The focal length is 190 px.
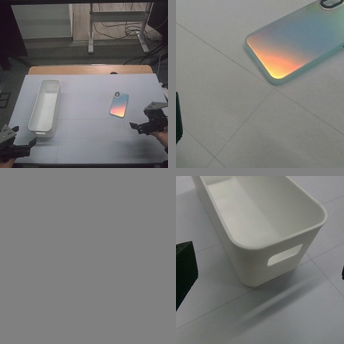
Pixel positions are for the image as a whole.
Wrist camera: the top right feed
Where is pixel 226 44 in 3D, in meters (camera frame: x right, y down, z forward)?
(-0.042, -0.050, 0.240)

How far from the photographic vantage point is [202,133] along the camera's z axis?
190 millimetres

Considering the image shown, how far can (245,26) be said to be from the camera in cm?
25.2

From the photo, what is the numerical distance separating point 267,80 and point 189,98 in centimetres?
9.0

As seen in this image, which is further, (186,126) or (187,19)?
(187,19)

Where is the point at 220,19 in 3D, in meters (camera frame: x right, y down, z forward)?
(-0.055, -0.089, 0.261)

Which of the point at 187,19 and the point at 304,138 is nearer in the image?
the point at 304,138

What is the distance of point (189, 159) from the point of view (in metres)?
0.18

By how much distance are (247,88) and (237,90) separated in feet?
0.04

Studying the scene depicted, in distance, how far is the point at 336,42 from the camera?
0.737ft

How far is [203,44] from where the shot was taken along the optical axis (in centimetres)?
24.3

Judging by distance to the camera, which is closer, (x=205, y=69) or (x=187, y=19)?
(x=205, y=69)

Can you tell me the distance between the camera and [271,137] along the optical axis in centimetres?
18.3

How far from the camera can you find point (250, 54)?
0.758 ft

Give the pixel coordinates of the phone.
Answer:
[309,38]

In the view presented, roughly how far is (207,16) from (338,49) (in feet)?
0.59

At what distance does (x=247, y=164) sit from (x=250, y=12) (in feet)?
0.64

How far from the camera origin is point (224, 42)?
24.1 centimetres
